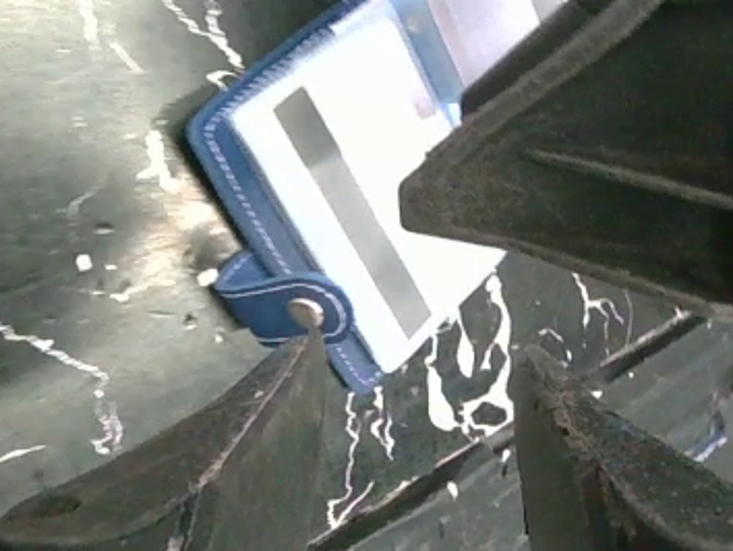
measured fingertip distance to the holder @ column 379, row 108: 4.2 inches
